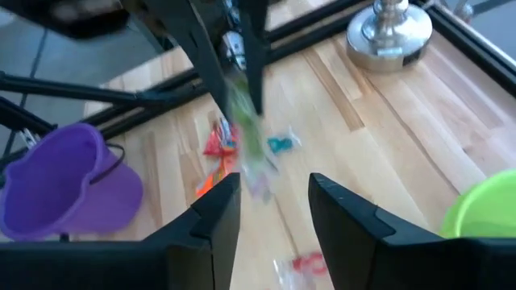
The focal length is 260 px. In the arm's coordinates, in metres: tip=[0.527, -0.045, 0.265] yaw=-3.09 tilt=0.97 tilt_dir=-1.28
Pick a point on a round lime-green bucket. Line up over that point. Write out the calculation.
Round lime-green bucket: pixel (480, 217)
Where the gripper would land: (336, 269)
Error right in the picture ≈ 0.160 m
Error up in the picture ≈ 0.042 m
Picture right, in the arm's axes = (cos(yaw), sin(yaw)) = (cos(-3.09), sin(-3.09)) = (-0.999, -0.052)
Picture up, in the arm's axes = (-sin(yaw), cos(yaw)) = (0.052, -0.999)
Move = error right × picture right + error up × picture up = 0.160 × (-0.999, -0.052) + 0.042 × (0.052, -0.999) = (-0.158, -0.050) m
New position = tip + move = (0.527, -0.045) + (-0.158, -0.050) = (0.369, -0.095) m
Distance to move = √((-0.158)² + (-0.050)²) = 0.166 m
Lined up already (within 0.02 m)? 0.166 ≥ 0.02, so no
